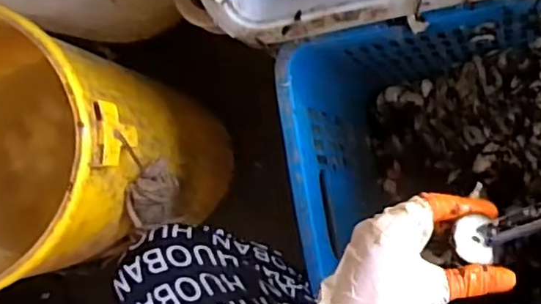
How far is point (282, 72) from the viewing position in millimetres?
573

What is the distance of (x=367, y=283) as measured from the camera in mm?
363

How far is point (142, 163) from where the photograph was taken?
67.4 centimetres

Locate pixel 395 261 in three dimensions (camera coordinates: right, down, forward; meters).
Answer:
(0.081, 0.071, 0.368)

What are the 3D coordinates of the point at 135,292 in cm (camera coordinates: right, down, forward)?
(-10.3, 11.5, 51.4)

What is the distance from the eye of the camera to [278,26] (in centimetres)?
51.5

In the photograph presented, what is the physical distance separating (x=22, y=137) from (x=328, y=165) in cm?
46.9

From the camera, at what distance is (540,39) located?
0.62 meters

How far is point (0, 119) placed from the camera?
2.909 ft

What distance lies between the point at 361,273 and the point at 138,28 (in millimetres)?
629

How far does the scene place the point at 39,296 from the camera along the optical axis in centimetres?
99.3

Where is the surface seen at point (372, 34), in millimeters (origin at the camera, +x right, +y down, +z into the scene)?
(98, -110, 549)

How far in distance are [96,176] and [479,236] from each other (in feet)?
1.29

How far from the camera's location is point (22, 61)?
0.85 m

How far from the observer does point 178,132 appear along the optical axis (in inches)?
30.70

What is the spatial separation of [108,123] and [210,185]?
0.774ft
